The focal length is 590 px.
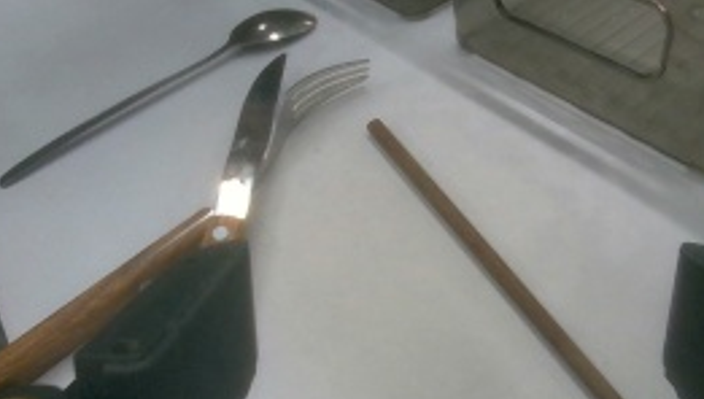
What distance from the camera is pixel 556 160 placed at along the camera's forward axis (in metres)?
0.237

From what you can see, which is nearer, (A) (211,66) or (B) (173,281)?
(B) (173,281)

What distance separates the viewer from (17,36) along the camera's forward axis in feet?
1.287

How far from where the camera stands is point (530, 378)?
0.575 feet

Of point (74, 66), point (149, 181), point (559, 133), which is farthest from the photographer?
point (74, 66)

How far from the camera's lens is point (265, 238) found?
0.779 ft

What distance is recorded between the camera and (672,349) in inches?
3.77

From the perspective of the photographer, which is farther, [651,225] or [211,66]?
[211,66]

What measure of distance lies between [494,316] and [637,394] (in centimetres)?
5.0

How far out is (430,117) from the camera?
27.0cm

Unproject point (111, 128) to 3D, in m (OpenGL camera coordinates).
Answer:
(-0.120, 0.035, -0.309)

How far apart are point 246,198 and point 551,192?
0.395ft

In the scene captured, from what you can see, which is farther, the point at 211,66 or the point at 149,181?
the point at 211,66

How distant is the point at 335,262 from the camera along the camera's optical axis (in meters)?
0.222

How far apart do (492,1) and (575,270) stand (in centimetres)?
13.0

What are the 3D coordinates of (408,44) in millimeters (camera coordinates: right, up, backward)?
(31, 82, -313)

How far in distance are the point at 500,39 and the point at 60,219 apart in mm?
213

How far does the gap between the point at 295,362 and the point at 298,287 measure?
31 millimetres

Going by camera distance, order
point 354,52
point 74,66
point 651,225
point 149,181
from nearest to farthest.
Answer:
point 651,225
point 149,181
point 354,52
point 74,66

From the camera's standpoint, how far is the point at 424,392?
0.179m

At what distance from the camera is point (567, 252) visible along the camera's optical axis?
205 millimetres

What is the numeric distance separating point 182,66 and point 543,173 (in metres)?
0.210

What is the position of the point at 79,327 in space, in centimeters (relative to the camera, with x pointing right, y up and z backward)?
(-9.5, -4.5, -21.2)
